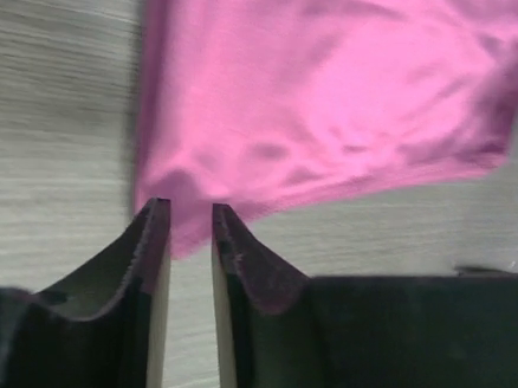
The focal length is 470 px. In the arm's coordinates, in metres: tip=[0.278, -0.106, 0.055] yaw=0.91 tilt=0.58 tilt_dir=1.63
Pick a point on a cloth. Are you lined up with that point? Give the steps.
Cloth: pixel (355, 21)
Going straight down, the gripper lands at: (144, 155)
Offset right in the picture ~ 0.094 m
Offset up in the picture ~ 0.043 m
Picture right, in the arm's axes = (cos(yaw), sin(yaw)) = (cos(0.91), sin(0.91)) = (0.614, 0.790)
Picture up, in the arm's axes = (-sin(yaw), cos(yaw)) = (-0.790, 0.614)
Move = offset right * picture right + offset up * picture up = 0.094 * (0.614, 0.790) + 0.043 * (-0.790, 0.614) = (0.024, 0.101) m
Target = tip + move = (0.278, -0.106) + (0.024, 0.101) = (0.302, -0.005) m
Distance to move = sqrt(0.024**2 + 0.101**2) = 0.104 m
Lined up (within 0.02 m)? 0.104 >= 0.02, so no
